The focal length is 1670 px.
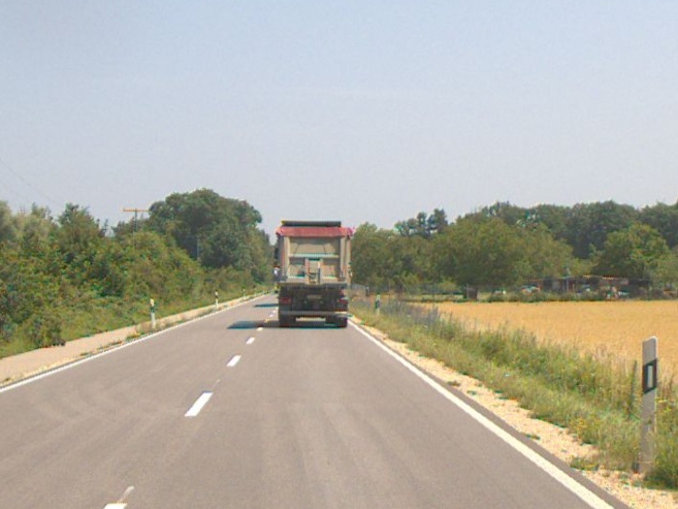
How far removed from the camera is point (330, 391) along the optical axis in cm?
2409

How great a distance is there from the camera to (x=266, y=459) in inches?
579

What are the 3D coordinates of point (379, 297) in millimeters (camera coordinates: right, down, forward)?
(1545, 1590, 64385)

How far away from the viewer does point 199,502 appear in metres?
11.7

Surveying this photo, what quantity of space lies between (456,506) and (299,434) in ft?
19.2

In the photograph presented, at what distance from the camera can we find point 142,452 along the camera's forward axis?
50.3 ft

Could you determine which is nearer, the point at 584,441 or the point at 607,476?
the point at 607,476

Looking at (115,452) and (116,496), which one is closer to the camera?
(116,496)

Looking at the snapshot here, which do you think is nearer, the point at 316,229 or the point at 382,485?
the point at 382,485

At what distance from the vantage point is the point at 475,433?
57.3 feet

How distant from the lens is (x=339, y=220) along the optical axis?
67048mm

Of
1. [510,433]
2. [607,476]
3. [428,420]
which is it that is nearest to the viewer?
[607,476]

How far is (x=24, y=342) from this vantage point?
50912 mm

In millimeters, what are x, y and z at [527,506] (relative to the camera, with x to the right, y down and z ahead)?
(1332, 1693, 11715)

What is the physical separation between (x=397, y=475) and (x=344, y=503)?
70.0 inches

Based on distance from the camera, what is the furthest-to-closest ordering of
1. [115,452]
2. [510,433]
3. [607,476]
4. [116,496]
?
1. [510,433]
2. [115,452]
3. [607,476]
4. [116,496]

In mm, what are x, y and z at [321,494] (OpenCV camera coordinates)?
(-132, 1703, 12379)

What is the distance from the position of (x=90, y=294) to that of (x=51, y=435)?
6039 cm

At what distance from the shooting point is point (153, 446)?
1588 centimetres

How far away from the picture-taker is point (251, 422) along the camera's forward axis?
1867 centimetres

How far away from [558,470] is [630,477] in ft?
2.01

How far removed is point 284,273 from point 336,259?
1937 millimetres

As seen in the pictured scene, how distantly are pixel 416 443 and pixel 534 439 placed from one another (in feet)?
4.43
